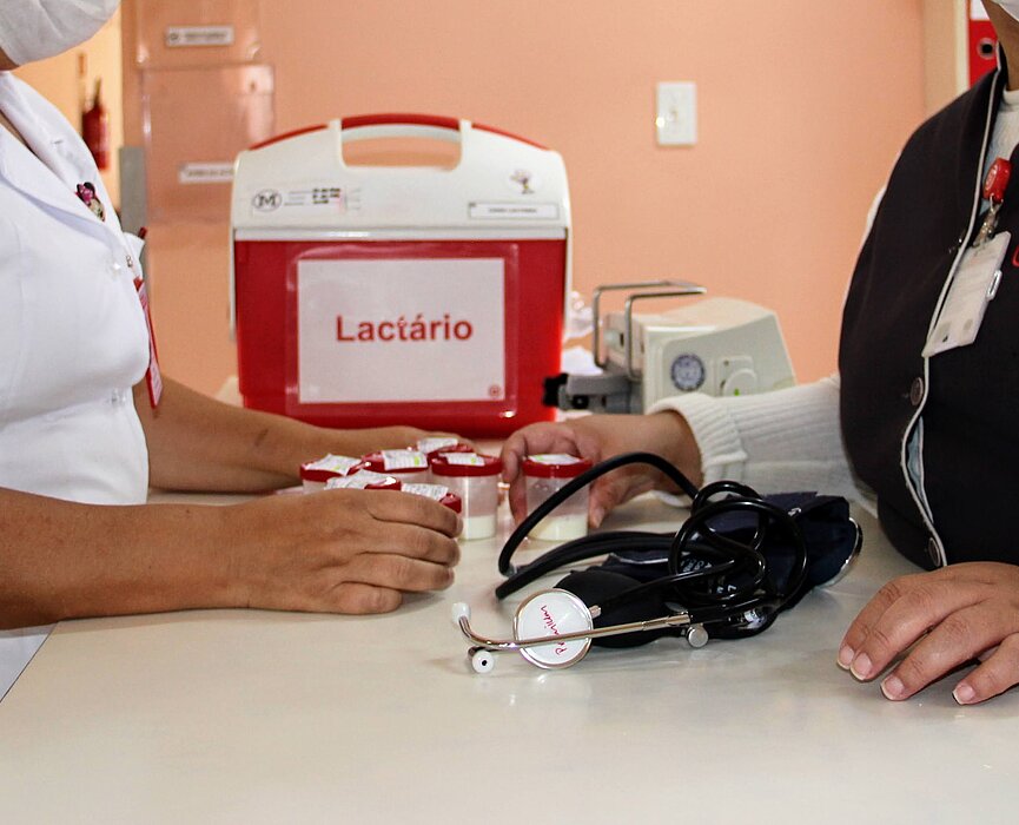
Prompt: Would you say the red cooler box or the container lid near x=464, y=464 is farther from the camera?
Response: The red cooler box

Prompt: Tell me how far into the scene the id badge near x=968, y=296 sits, measured from the camera.
Response: 1.36m

Prompt: Does a 0.2m opening suffice to grasp the red cooler box across its width? Write 1 for yes and 0 for no.
Response: 0

Prompt: What is the real-world size of the container lid near x=464, y=464 at its longest?
Response: 0.06m

Prompt: Length of the id badge near x=968, y=296 (longest side)?
Response: 0.11m

